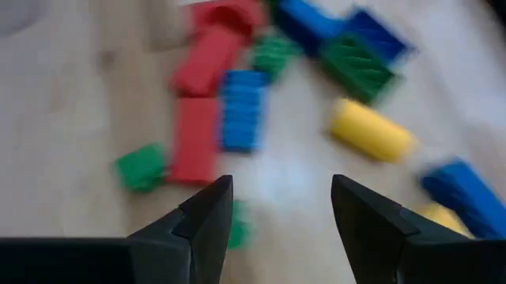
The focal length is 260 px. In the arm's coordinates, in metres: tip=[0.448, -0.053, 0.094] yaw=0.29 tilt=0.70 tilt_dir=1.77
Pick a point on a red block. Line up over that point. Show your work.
Red block: at (198, 134)
Going straight down, the gripper lands at: (260, 207)
Gap right in the picture ≈ -0.046 m
Gap up in the picture ≈ 0.046 m
Picture right, in the arm's axes = (cos(yaw), sin(yaw)) = (cos(0.29), sin(0.29)) = (0.958, 0.286)
Picture up, in the arm's axes = (-sin(yaw), cos(yaw)) = (-0.286, 0.958)
Move = gap right × picture right + gap up × picture up = -0.046 × (0.958, 0.286) + 0.046 × (-0.286, 0.958) = (-0.057, 0.031) m
New position = tip + move = (0.448, -0.053) + (-0.057, 0.031) = (0.391, -0.022) m
Distance to move = √((-0.057)² + 0.031²) = 0.065 m
Lined up before moving (within 0.02 m)? 0.065 ≥ 0.02, so no
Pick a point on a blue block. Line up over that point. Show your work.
Blue block: at (241, 111)
Going straight down, the gripper lands at: (260, 207)
Gap right in the picture ≈ -0.016 m
Gap up in the picture ≈ 0.068 m
Picture right, in the arm's axes = (cos(yaw), sin(yaw)) = (cos(0.29), sin(0.29)) = (0.958, 0.286)
Picture up, in the arm's axes = (-sin(yaw), cos(yaw)) = (-0.286, 0.958)
Move = gap right × picture right + gap up × picture up = -0.016 × (0.958, 0.286) + 0.068 × (-0.286, 0.958) = (-0.035, 0.061) m
New position = tip + move = (0.448, -0.053) + (-0.035, 0.061) = (0.413, 0.008) m
Distance to move = √((-0.035)² + 0.061²) = 0.070 m
Lined up before moving (within 0.02 m)? 0.070 ≥ 0.02, so no
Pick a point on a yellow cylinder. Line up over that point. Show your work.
Yellow cylinder: at (371, 130)
Going straight down, the gripper lands at: (260, 207)
Gap right in the picture ≈ 0.083 m
Gap up in the picture ≈ 0.055 m
Picture right, in the arm's axes = (cos(yaw), sin(yaw)) = (cos(0.29), sin(0.29)) = (0.958, 0.286)
Picture up, in the arm's axes = (-sin(yaw), cos(yaw)) = (-0.286, 0.958)
Move = gap right × picture right + gap up × picture up = 0.083 × (0.958, 0.286) + 0.055 × (-0.286, 0.958) = (0.064, 0.076) m
New position = tip + move = (0.448, -0.053) + (0.064, 0.076) = (0.512, 0.023) m
Distance to move = √(0.064² + 0.076²) = 0.099 m
Lined up before moving (within 0.02 m)? 0.099 ≥ 0.02, so no
